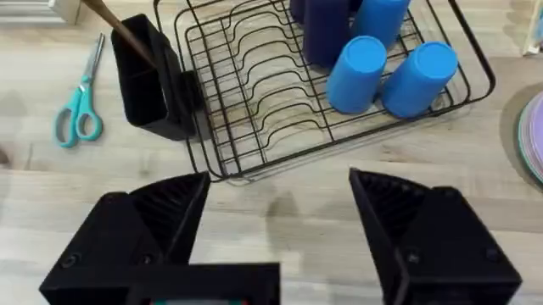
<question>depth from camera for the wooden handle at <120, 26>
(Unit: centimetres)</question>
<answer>39.8 centimetres</answer>
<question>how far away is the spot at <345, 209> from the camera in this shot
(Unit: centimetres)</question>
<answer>45.9 centimetres</answer>
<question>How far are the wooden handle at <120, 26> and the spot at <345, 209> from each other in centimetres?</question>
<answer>39.6 centimetres</answer>
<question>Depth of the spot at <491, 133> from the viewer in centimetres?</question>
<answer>47.1 centimetres</answer>
